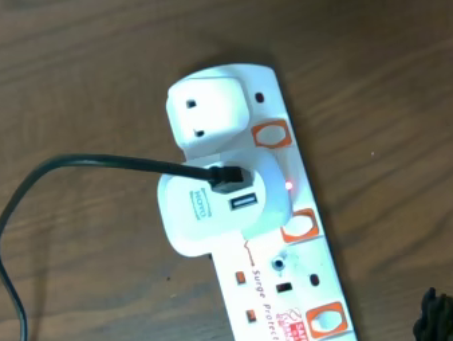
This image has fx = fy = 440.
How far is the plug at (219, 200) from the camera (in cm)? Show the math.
Real span ≈ 6.7 cm
Opposite edges: (163, 217), (284, 182)
Span in the image = √((284 − 163)² + (217 − 182)²) = 126 px
Distance = focal length × real span / span in the image = 440 × 6.7 / 126 = 23.4 cm
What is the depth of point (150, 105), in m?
0.305
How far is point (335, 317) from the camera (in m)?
0.246
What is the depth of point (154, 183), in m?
0.301
